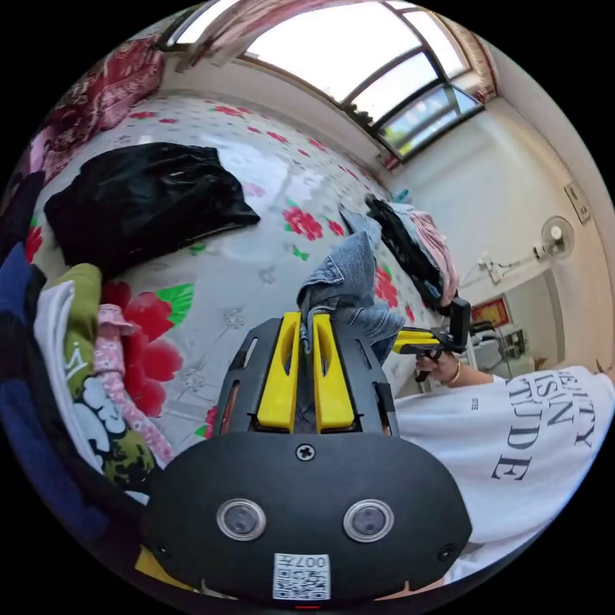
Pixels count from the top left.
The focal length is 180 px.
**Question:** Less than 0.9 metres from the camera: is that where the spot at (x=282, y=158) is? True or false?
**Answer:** True

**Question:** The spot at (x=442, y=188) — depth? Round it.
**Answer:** Roughly 1.34 metres

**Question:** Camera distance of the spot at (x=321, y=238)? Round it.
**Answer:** Roughly 0.51 metres

